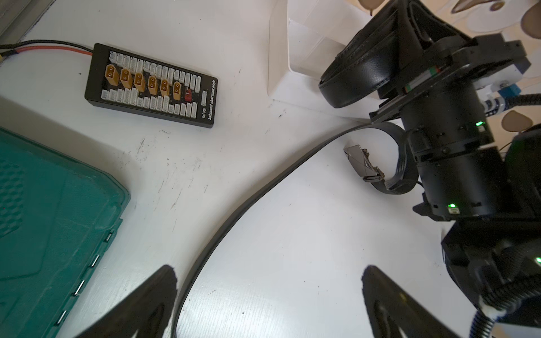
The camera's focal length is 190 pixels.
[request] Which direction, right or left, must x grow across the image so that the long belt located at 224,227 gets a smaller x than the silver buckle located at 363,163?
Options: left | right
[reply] right
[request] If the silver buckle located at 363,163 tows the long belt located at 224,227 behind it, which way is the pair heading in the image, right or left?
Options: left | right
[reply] right
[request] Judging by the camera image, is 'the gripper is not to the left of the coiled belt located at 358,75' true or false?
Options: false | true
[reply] false
